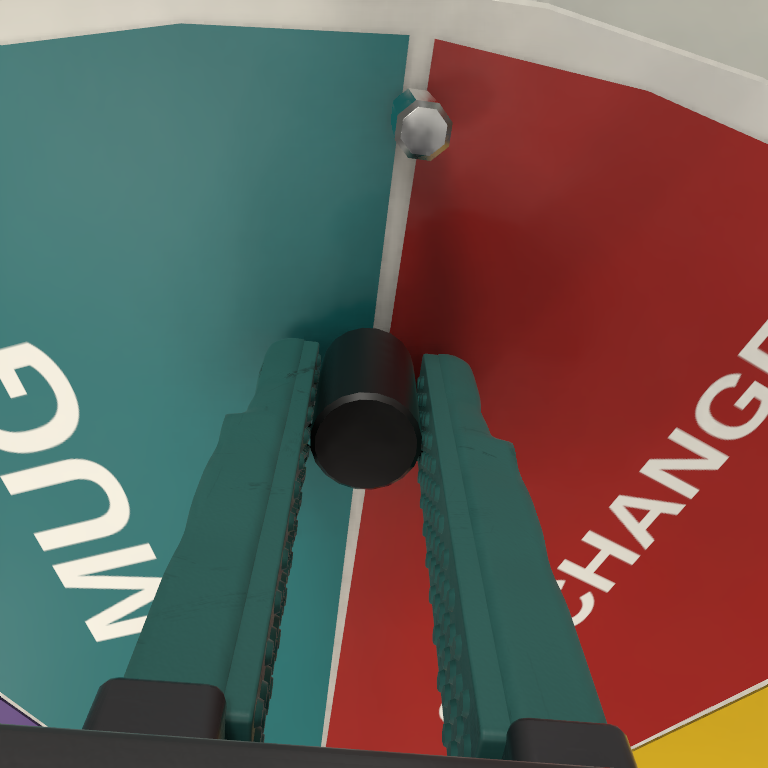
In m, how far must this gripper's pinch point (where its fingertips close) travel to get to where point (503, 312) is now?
0.035

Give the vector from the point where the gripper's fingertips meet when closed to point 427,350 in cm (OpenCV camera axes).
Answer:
(1.4, -0.7, 0.4)

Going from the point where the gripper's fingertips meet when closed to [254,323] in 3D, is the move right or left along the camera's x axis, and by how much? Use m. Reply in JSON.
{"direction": "left", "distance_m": 0.026}

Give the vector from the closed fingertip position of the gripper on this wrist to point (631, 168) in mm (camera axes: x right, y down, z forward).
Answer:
(56, -45, -13)

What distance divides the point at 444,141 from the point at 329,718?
0.587 feet

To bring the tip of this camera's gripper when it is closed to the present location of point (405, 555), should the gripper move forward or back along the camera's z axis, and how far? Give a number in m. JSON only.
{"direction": "forward", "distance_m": 0.030}

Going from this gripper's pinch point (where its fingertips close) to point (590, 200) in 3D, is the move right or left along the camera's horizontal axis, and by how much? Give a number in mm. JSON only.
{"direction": "right", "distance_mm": 48}

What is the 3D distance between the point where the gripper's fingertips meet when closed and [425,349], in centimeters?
1.6

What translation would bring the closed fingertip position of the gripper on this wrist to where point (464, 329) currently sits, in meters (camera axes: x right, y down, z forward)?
(0.022, -0.012, 0.002)

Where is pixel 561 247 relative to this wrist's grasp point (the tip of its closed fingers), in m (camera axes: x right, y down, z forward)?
(0.043, -0.029, -0.006)

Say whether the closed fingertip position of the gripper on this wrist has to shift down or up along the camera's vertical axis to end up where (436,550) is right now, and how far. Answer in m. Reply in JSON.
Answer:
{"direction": "down", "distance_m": 0.027}

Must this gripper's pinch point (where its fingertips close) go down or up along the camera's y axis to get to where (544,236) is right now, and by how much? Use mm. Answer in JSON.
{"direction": "up", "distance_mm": 32}

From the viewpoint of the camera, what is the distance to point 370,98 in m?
0.148

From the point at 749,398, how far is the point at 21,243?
0.567 ft

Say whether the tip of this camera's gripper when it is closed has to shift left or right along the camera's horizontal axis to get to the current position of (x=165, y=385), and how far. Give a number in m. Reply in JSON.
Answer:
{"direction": "left", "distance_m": 0.049}

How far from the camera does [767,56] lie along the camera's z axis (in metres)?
0.514

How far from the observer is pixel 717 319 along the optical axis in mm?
170

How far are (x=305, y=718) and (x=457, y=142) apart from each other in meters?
0.173

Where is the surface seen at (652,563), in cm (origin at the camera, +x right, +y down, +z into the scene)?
(7.3, 4.9, 20.0)

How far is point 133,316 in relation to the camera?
0.551 feet
